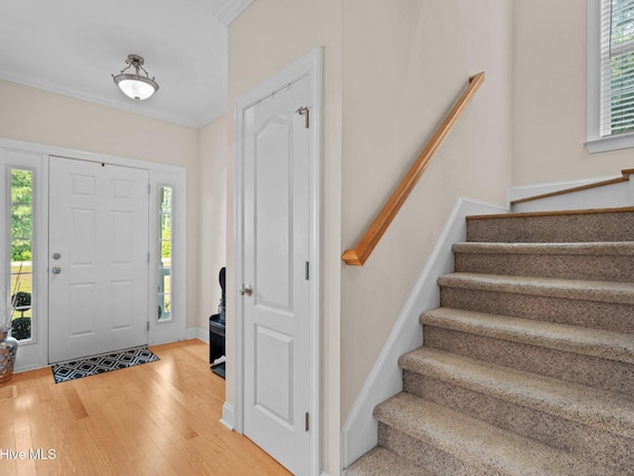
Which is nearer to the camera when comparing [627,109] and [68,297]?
[627,109]

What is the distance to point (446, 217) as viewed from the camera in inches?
90.4

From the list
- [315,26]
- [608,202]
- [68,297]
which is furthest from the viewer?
[68,297]

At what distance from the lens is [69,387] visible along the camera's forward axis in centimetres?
280

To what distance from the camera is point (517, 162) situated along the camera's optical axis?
3.18 meters

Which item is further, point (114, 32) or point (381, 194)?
point (114, 32)

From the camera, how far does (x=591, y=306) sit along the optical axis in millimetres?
1674

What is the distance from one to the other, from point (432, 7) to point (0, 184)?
366cm

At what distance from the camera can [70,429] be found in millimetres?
2180

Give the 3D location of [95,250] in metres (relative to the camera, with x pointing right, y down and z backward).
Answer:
(-2.24, 0.12, -3.53)

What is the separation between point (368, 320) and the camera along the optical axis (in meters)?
1.72

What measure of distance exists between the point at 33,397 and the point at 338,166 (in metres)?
2.88

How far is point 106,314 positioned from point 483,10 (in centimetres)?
435

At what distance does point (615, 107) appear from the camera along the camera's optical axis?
9.02 feet

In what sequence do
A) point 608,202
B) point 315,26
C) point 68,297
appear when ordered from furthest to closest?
point 68,297 > point 608,202 > point 315,26

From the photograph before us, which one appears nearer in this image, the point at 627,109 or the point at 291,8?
the point at 291,8

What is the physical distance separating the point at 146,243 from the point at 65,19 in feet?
7.10

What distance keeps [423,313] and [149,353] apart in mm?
2950

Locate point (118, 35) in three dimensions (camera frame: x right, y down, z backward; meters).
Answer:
(-1.46, -1.49, -2.58)

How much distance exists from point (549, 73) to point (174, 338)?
14.9 feet

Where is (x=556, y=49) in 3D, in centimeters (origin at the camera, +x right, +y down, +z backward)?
(200, -157, -299)

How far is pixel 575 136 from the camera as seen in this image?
9.54 ft

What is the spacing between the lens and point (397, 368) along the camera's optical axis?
1.86 m
